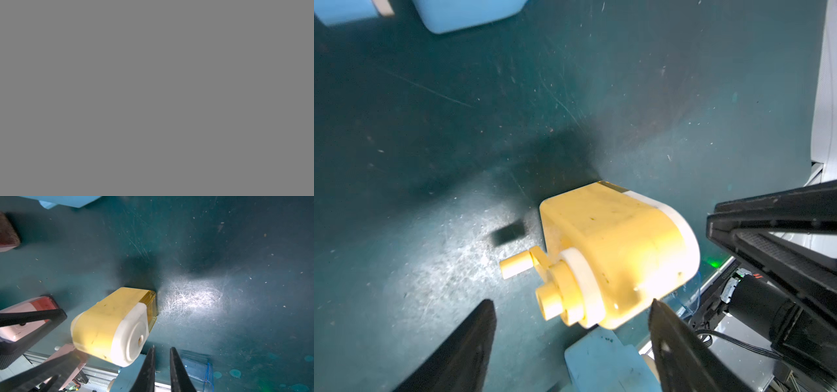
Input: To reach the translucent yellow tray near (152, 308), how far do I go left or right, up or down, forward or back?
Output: Left 0.4 in, up 0.3 in and forward 2.3 in.
